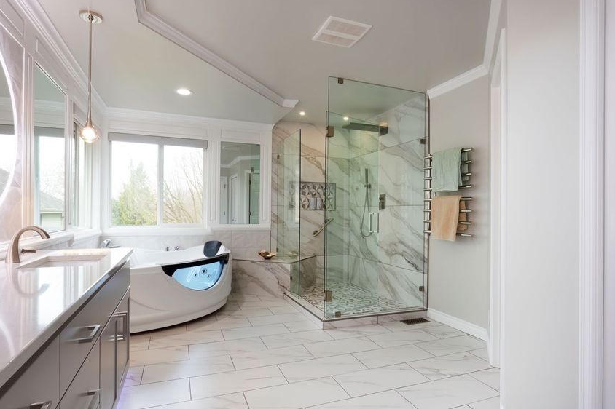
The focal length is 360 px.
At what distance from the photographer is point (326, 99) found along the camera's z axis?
14.6 ft

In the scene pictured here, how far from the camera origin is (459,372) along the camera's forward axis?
254cm

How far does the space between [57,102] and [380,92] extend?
2926 mm

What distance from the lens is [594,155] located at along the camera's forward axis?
1442 millimetres

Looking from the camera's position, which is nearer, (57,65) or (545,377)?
(545,377)

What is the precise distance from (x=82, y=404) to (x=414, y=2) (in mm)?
2705

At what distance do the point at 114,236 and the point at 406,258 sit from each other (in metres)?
3.57

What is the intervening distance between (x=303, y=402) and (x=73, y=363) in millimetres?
1416

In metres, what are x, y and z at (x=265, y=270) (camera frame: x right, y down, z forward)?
(-0.56, 0.89, 4.87)

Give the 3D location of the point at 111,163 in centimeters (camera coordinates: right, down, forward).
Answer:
(-247, -51, 468)

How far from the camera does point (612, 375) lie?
54.7 inches

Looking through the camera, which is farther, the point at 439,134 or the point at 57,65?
the point at 439,134

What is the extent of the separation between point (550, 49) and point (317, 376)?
231 cm

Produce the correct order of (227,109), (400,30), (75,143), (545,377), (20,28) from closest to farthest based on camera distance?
(545,377) < (20,28) < (400,30) < (75,143) < (227,109)

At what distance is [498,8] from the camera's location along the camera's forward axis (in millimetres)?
2255

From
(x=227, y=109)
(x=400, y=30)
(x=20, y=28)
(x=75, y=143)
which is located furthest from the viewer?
(x=227, y=109)

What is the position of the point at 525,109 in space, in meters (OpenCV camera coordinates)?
(1.06, -0.46, 1.75)

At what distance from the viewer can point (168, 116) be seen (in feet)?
16.0

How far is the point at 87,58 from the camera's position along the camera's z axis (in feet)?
10.3

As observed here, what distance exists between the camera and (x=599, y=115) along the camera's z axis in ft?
4.72

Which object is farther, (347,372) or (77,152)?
(77,152)

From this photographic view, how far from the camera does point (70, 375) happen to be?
1.07m

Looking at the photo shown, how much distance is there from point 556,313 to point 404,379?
3.91 ft
